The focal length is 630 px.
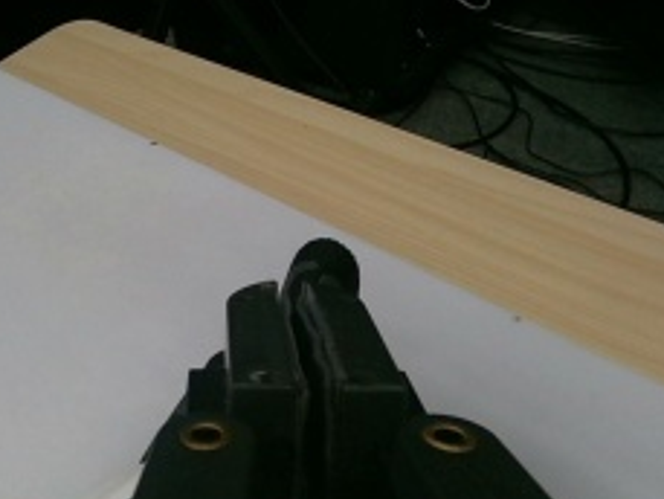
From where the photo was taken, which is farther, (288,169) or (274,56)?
(274,56)

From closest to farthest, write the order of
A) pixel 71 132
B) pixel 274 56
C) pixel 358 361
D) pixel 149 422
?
1. pixel 358 361
2. pixel 149 422
3. pixel 71 132
4. pixel 274 56

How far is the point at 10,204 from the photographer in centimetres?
30.1

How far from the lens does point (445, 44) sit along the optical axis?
1423 millimetres

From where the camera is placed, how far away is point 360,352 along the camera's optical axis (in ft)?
0.28

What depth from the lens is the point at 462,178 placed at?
0.33 m

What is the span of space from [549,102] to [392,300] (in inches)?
51.29

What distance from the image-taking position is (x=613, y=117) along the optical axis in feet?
4.58

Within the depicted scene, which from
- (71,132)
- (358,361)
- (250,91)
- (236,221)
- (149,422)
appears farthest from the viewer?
(250,91)

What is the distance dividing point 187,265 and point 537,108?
1.30m

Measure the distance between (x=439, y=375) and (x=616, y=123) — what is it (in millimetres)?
1299

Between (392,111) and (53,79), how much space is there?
108.0 centimetres

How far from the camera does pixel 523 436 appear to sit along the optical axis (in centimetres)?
21.5

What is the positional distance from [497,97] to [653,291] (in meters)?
1.26

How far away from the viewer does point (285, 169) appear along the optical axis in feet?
1.12

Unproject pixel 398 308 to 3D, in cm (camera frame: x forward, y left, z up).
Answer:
(25.1, -2.5, -2.3)

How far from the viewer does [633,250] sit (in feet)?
0.98

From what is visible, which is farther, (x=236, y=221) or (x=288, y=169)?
(x=288, y=169)

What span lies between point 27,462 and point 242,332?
16.1cm

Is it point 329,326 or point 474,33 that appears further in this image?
point 474,33

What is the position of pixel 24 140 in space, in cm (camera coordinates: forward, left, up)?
(33.7, 17.3, 6.2)

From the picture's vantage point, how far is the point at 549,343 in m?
0.24

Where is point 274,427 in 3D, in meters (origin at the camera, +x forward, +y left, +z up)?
(0.078, 0.007, -0.022)
